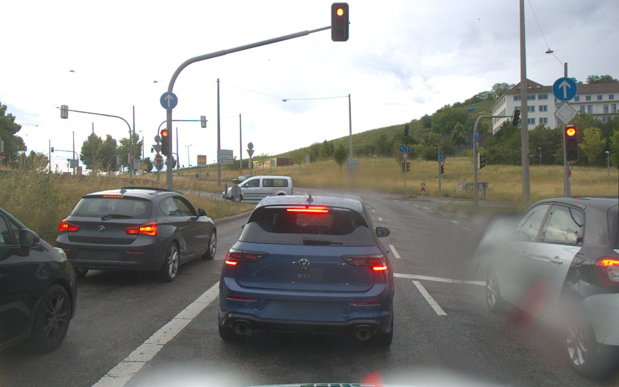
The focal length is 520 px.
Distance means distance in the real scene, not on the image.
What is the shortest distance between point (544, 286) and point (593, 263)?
0.85 m

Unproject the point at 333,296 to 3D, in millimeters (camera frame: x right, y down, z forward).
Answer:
(170, 905, 4652)

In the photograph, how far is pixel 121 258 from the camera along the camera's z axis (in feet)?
25.7

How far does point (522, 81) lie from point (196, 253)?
76.3ft

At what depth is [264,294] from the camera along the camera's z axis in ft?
15.3

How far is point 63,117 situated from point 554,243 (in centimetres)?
4128

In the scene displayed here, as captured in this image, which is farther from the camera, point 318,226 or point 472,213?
point 472,213

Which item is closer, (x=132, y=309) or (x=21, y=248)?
(x=21, y=248)

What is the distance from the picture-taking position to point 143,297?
7.59m

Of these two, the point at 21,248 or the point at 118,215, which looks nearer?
the point at 21,248

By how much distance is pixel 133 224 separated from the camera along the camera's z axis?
25.7 ft

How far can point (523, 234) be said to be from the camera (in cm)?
649

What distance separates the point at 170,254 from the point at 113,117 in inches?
1431

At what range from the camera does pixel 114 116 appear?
4144cm

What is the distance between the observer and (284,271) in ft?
15.4

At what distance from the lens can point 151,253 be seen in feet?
25.7

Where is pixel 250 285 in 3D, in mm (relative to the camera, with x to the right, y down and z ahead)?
(-576, 821, 4712)

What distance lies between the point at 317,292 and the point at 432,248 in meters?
10.6

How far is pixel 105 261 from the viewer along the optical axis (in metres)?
7.77

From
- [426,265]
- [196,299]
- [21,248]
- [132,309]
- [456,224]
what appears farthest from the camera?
[456,224]

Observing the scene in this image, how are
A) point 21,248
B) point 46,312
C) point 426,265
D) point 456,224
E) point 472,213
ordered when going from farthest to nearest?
1. point 472,213
2. point 456,224
3. point 426,265
4. point 46,312
5. point 21,248

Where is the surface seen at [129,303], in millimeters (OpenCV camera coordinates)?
(-2533, 1479, 7140)

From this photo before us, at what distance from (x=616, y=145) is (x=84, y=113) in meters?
66.8
